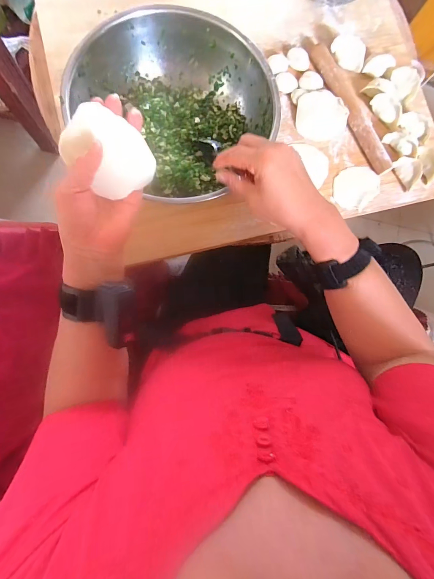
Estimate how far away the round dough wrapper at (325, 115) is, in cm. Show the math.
Endpoints: (295, 114), (348, 114)
True size: about 9.1 cm
Size in pixels = 348 - 295 = 53 px
Focal length: about 290 px
Depth = focal length * true size / size in pixels = 290 * 9.1 / 53 = 49.8 cm
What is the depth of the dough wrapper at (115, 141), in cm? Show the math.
Endpoints: (76, 109), (149, 183)
True size: about 10.5 cm
Size in pixels = sqrt((149 - 76)^2 + (183 - 109)^2) = 104 px
Depth = focal length * true size / size in pixels = 290 * 10.5 / 104 = 29.3 cm
